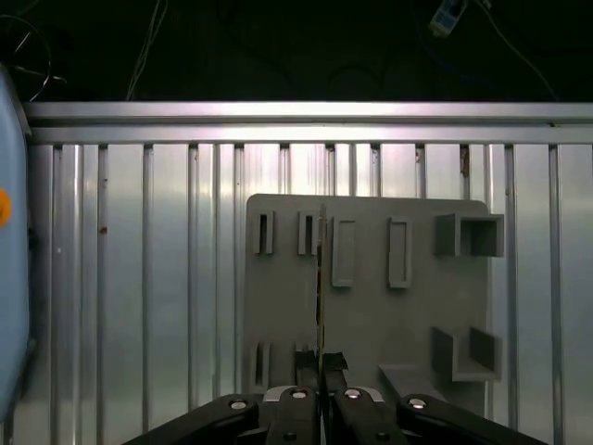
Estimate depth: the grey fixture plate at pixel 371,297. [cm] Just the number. 30.8
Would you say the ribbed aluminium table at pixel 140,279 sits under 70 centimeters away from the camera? Yes.
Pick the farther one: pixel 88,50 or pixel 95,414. pixel 88,50
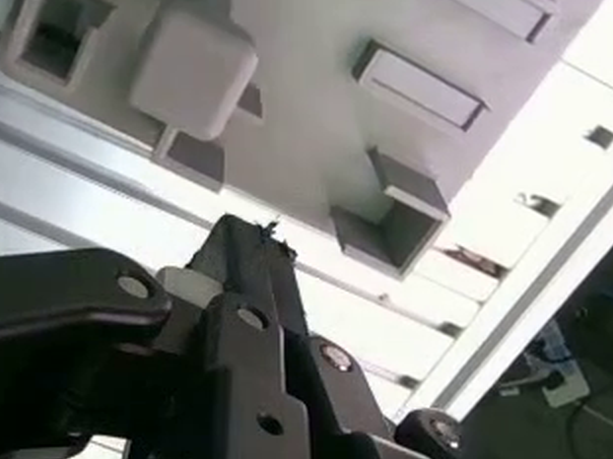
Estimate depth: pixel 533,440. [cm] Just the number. 154.1
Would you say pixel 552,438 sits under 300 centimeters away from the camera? Yes.
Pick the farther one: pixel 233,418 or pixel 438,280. pixel 438,280
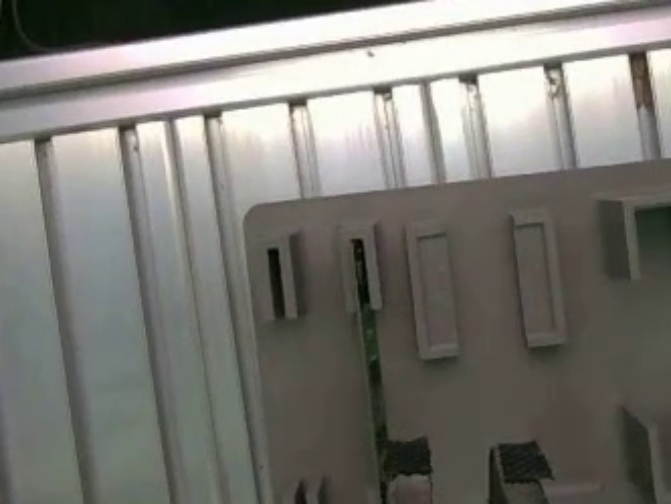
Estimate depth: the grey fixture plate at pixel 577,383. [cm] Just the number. 35.6
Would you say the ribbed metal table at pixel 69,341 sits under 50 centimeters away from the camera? Yes.
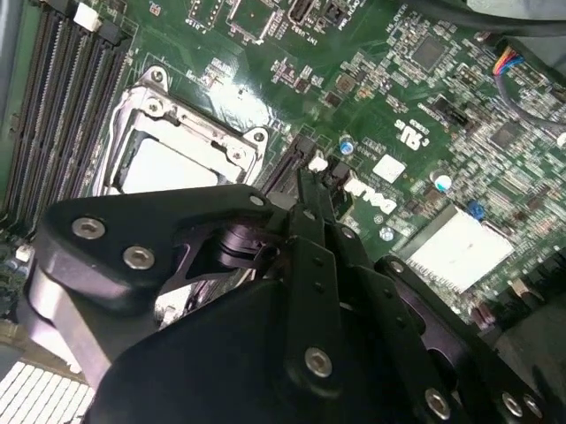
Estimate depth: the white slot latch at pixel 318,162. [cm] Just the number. 16.6
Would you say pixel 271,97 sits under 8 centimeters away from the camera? No.
